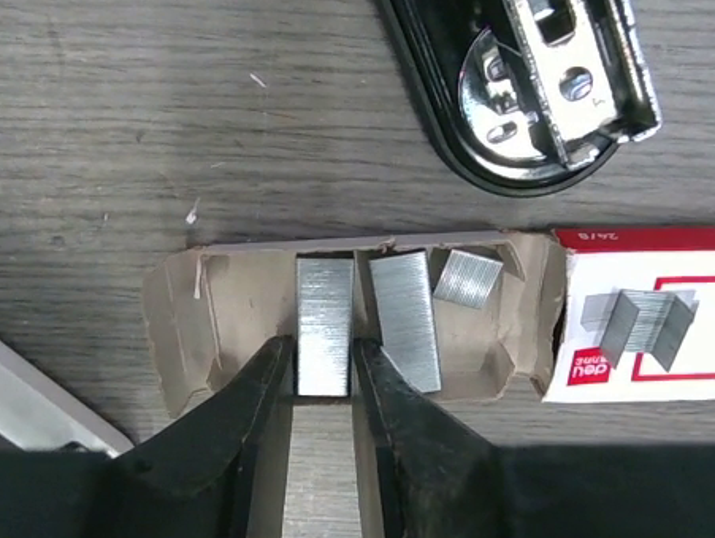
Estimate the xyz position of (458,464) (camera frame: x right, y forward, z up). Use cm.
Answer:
(1.2, 7.5, -2.4)

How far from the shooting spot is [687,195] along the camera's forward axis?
0.452ft

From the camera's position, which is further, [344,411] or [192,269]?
[344,411]

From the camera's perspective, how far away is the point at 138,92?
124 millimetres

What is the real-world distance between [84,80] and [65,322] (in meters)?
0.058

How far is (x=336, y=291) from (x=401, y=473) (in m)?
0.070

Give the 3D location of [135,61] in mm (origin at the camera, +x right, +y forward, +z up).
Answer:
(-44, 121, 41)

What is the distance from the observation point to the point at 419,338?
0.462ft

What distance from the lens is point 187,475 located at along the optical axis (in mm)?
69

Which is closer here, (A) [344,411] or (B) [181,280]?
(B) [181,280]

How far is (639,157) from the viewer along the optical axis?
0.134 metres

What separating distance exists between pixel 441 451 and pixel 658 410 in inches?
4.19

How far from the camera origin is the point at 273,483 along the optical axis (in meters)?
0.109

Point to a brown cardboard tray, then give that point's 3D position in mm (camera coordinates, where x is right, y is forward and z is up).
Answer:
[189, 326], at (-39, 143, -13)

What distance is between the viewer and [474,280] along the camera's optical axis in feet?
0.453

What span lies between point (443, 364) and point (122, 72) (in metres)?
0.096

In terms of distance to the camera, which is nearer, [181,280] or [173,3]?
[173,3]

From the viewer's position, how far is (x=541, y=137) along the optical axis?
0.119 meters
